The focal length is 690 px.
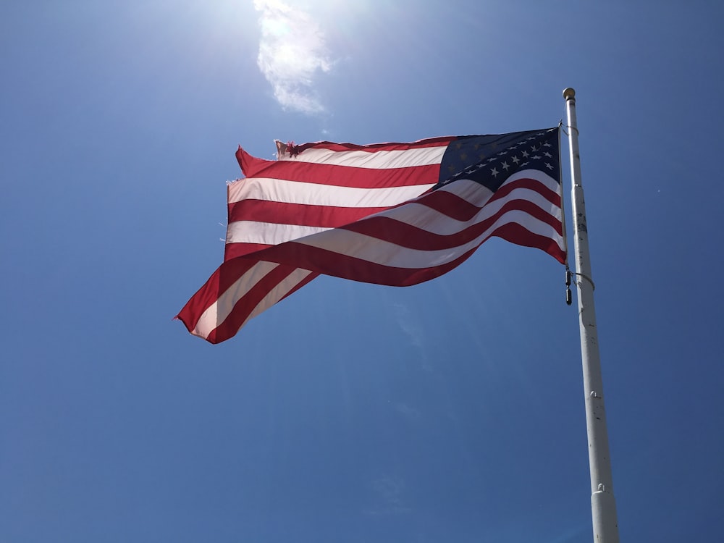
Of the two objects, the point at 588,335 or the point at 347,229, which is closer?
the point at 588,335

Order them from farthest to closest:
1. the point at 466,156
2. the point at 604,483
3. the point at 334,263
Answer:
the point at 466,156
the point at 334,263
the point at 604,483

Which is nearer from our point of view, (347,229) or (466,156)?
(347,229)

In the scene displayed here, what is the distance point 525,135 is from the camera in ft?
41.8

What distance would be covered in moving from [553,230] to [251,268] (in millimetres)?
4805

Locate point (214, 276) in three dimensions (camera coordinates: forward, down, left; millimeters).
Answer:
(10555, 72, 2257)

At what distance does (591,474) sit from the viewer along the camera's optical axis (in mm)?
7863

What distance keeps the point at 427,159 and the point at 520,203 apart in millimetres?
2412

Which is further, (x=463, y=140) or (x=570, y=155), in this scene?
(x=463, y=140)

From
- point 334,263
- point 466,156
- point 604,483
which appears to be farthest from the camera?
point 466,156

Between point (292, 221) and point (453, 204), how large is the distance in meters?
2.93

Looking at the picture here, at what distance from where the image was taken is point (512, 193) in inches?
452

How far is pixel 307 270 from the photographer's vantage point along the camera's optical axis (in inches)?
439

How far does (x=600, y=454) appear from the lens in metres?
7.88

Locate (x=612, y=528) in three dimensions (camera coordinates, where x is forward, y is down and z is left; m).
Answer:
(7.47, 2.79, -2.72)

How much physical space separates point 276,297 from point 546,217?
4.56 m

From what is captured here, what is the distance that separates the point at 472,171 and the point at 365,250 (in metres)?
2.68

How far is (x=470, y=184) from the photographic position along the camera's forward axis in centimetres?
1165

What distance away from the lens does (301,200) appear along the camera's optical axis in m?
12.6

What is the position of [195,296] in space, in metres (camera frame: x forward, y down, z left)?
(10.65, 0.39, 2.57)

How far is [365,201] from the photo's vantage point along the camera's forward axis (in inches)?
497

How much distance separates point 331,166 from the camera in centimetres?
1313

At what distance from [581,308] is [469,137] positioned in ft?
16.4
